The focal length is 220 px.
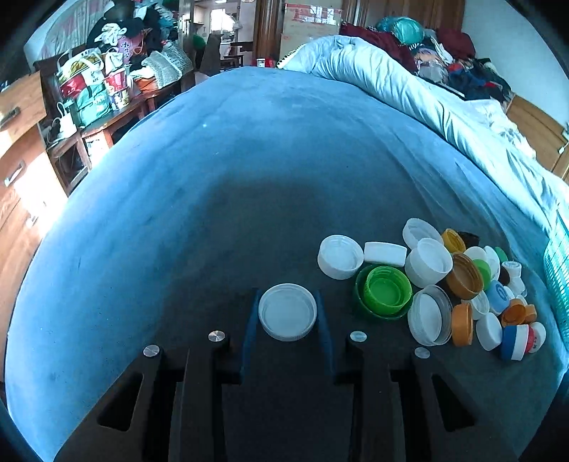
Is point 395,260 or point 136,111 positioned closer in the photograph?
point 395,260

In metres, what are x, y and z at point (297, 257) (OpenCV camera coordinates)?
(0.008, 0.011, 0.145)

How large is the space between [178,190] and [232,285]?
0.109 m

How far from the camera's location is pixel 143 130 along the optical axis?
10.39 inches

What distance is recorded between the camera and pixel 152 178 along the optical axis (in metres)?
0.186

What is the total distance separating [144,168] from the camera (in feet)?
0.647

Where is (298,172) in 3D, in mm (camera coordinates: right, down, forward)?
(14, -70, 215)

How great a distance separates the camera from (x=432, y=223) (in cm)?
19.1

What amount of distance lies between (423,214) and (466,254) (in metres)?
0.070

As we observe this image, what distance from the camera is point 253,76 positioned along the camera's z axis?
0.623m

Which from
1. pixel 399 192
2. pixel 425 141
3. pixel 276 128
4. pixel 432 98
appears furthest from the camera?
pixel 432 98

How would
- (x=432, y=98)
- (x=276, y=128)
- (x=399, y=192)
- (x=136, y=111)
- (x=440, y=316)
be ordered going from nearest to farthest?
(x=440, y=316) < (x=399, y=192) < (x=276, y=128) < (x=432, y=98) < (x=136, y=111)

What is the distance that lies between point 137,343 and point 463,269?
0.227 meters

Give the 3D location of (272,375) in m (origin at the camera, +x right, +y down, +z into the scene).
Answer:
(-0.006, 0.067, 0.093)

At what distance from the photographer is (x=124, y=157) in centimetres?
21.2

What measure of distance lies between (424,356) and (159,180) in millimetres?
238

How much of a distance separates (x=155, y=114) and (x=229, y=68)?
384.4 cm

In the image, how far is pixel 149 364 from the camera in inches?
2.23

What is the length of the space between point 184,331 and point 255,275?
0.055 metres

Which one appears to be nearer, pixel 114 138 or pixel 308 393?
pixel 308 393

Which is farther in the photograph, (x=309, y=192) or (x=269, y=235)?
(x=309, y=192)

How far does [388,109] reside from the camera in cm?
54.5

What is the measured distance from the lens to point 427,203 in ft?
0.709
